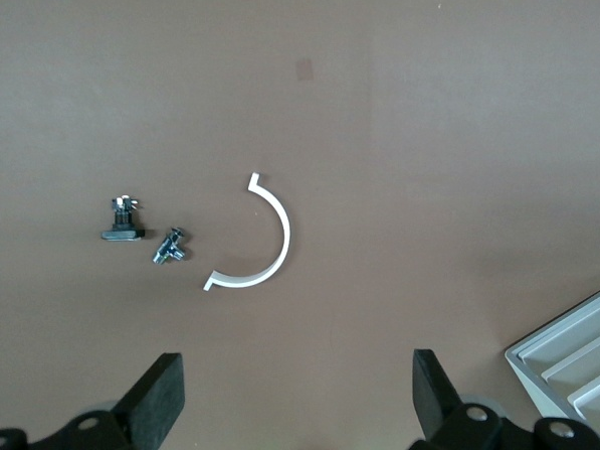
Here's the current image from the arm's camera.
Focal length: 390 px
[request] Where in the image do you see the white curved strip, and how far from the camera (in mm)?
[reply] (285, 234), 599 mm
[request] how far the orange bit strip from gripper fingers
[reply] Not visible.
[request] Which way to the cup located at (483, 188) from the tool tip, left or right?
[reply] Not found.
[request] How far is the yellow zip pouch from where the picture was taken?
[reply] Not in frame.
